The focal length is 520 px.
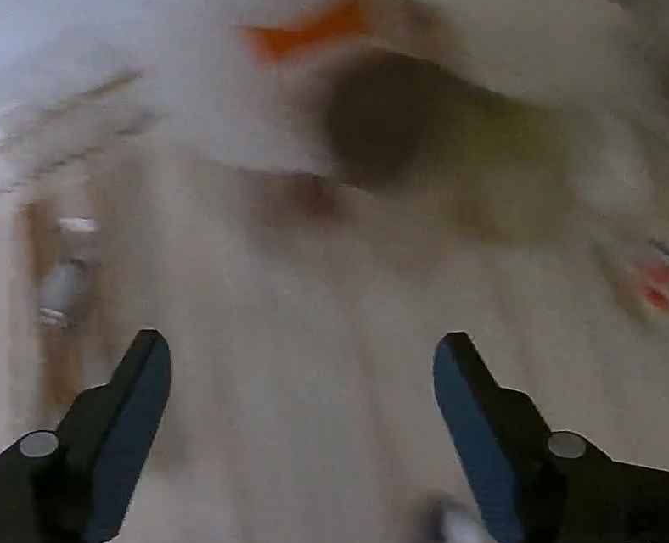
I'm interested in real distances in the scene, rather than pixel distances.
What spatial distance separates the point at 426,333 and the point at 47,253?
0.268 meters

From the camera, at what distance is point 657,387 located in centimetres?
23.4

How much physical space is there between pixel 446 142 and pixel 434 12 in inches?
1.96

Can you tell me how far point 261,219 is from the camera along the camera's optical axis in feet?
1.043

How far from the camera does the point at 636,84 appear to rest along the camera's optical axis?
243mm

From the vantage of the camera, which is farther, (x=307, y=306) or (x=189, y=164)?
(x=189, y=164)

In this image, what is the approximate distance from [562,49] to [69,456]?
0.169m

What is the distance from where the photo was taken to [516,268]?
0.899 feet

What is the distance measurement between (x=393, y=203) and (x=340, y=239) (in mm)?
37

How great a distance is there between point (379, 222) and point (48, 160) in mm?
262

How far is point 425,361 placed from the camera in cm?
26.9

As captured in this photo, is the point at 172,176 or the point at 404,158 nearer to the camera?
the point at 404,158

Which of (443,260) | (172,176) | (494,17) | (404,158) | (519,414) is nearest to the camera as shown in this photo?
(519,414)

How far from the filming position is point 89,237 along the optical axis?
34.0 centimetres

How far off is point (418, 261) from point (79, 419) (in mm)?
226

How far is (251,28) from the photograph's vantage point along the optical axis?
0.742 feet

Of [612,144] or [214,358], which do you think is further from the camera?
[214,358]

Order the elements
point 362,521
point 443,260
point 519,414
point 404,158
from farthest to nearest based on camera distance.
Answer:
point 443,260 > point 362,521 > point 404,158 > point 519,414

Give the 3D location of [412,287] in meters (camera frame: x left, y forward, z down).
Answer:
(-0.042, 0.284, 0.009)

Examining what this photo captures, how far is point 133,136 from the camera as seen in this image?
0.363 metres

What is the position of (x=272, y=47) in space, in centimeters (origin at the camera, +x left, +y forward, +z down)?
(3.0, 23.6, -10.7)

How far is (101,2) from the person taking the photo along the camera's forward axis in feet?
0.887

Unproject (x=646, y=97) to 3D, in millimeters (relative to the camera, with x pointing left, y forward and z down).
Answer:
(-176, 244, -91)
